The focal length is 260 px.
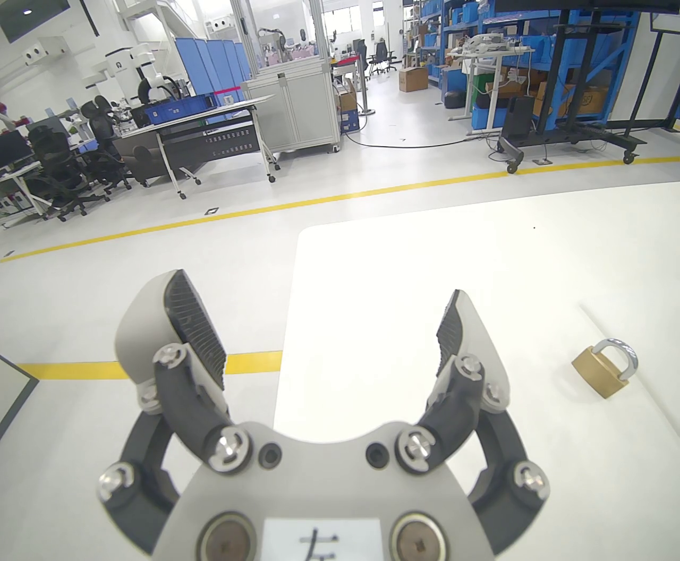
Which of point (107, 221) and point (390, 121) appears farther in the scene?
point (390, 121)

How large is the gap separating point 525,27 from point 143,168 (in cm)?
489.0

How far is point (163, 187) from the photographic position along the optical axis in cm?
315.7

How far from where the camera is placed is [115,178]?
11.571 feet

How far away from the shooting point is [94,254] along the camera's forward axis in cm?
217.4

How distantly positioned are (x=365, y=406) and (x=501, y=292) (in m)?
0.238

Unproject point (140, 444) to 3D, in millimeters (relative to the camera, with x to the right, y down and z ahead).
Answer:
(-52, 45, 65)

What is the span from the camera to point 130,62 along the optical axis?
2610mm

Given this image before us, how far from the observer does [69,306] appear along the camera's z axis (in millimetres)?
1699

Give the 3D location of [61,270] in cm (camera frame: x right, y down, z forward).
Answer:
(-237.6, -8.9, 209.3)

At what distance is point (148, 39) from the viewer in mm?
3945

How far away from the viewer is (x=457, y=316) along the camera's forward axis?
111 millimetres

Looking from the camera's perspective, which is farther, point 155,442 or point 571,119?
point 571,119

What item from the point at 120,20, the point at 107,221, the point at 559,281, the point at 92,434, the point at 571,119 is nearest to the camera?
the point at 559,281

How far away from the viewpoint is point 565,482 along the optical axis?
7.74 inches

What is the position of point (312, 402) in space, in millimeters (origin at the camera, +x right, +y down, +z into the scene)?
(-20, 138, 287)

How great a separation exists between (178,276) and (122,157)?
426.1 centimetres

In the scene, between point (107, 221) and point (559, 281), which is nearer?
point (559, 281)

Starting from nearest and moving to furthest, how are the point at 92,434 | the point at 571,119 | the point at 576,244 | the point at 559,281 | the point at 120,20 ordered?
the point at 559,281 < the point at 576,244 < the point at 92,434 < the point at 571,119 < the point at 120,20

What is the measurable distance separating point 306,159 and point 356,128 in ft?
3.410

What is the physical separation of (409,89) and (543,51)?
129.25 inches

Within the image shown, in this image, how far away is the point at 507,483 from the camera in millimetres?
60

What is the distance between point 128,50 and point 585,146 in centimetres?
471.3
